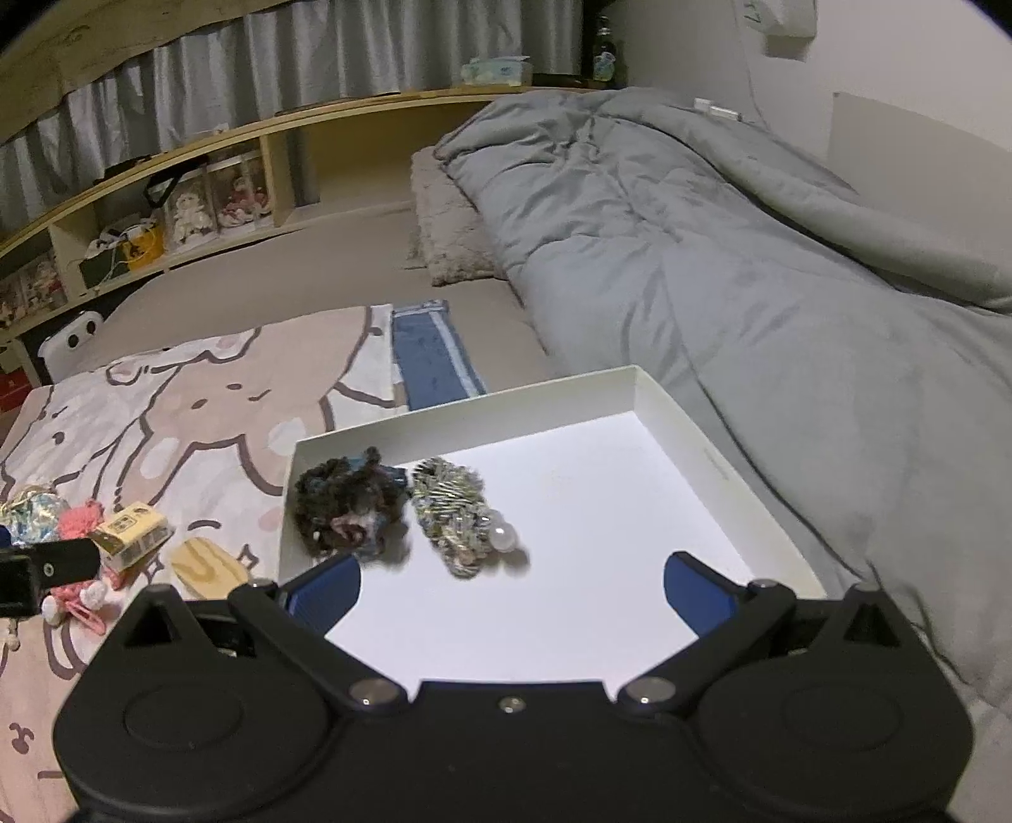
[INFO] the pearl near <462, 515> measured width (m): 0.050
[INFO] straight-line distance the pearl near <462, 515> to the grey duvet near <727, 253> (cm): 36.9
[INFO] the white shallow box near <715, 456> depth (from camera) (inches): 13.0
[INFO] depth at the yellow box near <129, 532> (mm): 305
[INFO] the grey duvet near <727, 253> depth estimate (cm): 42.5
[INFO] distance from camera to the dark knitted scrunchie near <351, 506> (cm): 32.0
